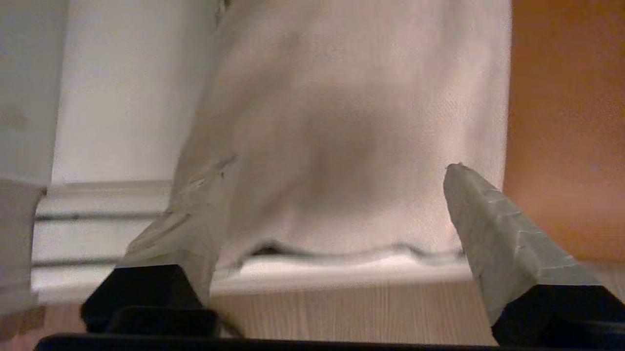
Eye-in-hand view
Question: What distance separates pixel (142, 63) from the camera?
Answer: 0.319 meters.

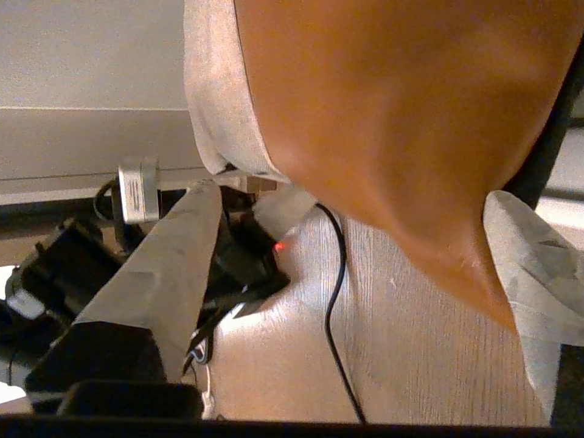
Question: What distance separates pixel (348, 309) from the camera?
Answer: 0.562 meters.

